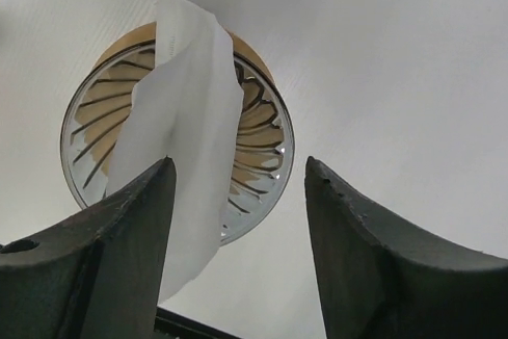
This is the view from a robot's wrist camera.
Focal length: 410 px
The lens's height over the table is 38 cm.
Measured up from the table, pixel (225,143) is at 24 cm.
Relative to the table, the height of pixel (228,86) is 23 cm.
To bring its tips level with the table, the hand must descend 24 cm.
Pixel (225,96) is 23 cm above the table.
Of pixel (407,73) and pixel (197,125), pixel (407,73) is lower.
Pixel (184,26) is 23 cm above the table.
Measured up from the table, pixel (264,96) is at 19 cm.
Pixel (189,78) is 23 cm above the table.
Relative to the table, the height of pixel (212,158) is 24 cm.
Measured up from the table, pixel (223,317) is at 0 cm.
